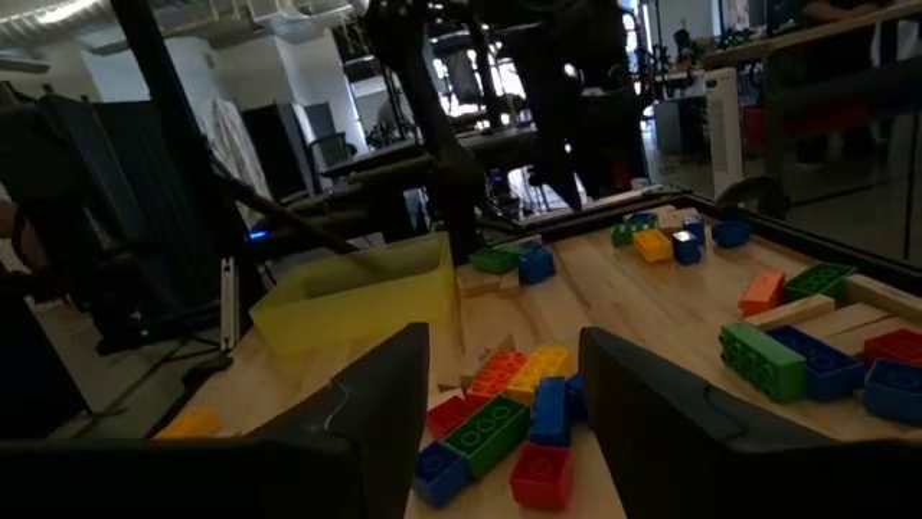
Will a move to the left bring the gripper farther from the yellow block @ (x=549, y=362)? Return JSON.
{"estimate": true}
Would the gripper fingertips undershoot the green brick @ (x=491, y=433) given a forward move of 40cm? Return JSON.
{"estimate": false}
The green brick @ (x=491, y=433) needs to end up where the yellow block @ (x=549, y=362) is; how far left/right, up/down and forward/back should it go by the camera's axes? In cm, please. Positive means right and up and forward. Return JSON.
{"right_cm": 5.3, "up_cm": 3.5, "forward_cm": 7.1}
